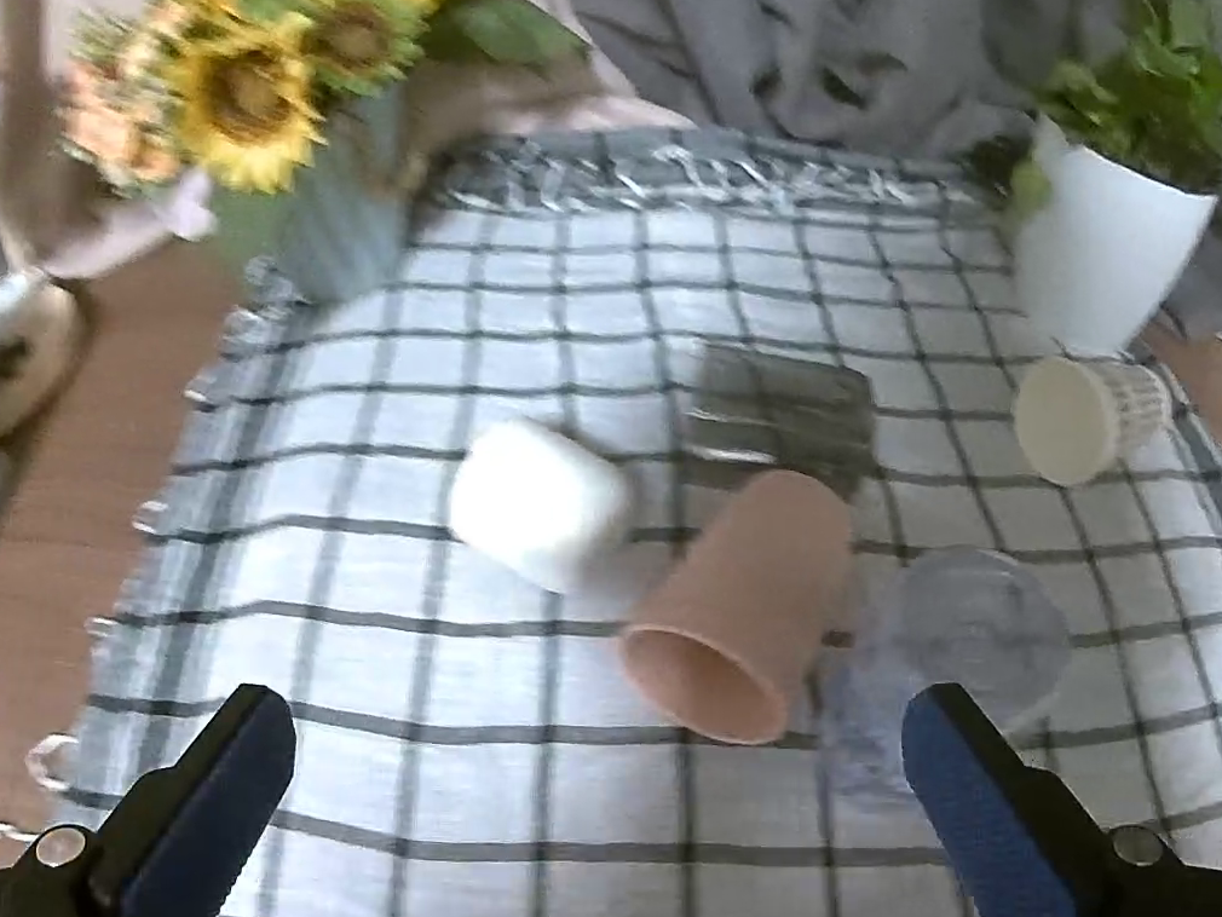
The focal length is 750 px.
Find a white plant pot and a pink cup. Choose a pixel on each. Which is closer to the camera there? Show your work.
White plant pot: at (1113, 238), depth: about 37.8 cm
Pink cup: at (724, 642), depth: about 25.8 cm
Depths: 25.8 < 37.8
Closer: pink cup
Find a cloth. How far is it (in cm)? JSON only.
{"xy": [508, 883], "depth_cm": 26.9}
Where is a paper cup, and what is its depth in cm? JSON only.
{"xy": [1079, 414], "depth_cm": 34.9}
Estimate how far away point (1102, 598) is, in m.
0.33
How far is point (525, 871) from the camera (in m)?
0.27
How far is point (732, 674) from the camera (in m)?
0.31
